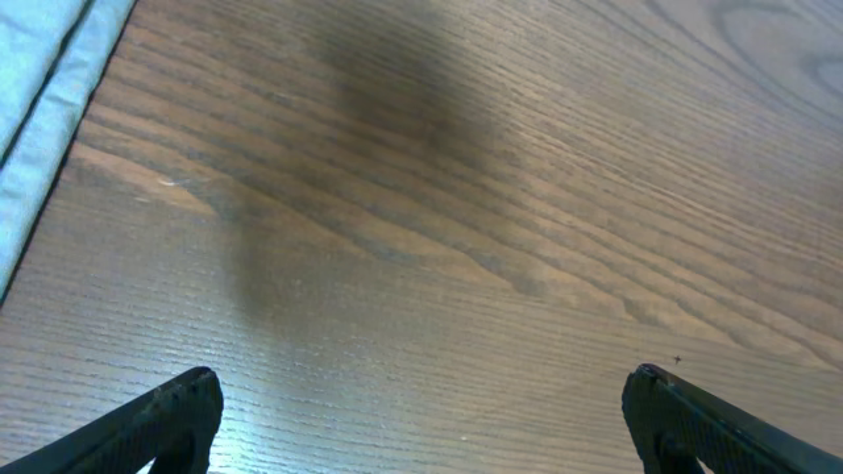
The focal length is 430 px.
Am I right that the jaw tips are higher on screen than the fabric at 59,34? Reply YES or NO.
NO
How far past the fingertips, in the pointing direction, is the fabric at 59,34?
5.1 inches
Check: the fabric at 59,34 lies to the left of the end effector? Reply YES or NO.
YES
